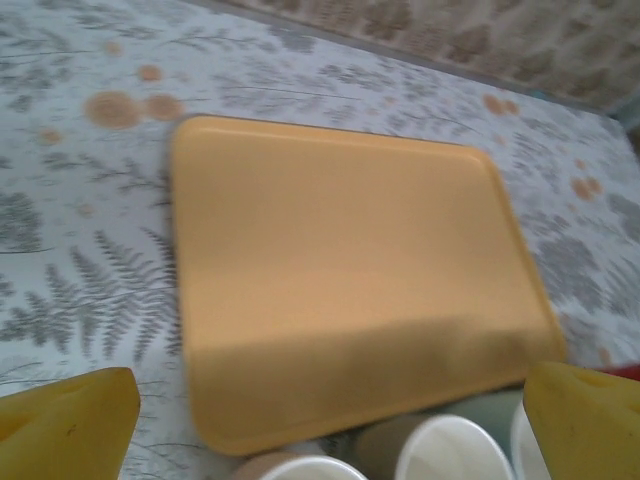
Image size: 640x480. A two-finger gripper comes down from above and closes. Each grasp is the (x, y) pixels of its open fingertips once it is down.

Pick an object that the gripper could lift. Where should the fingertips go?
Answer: [[160, 293], [202, 289]]

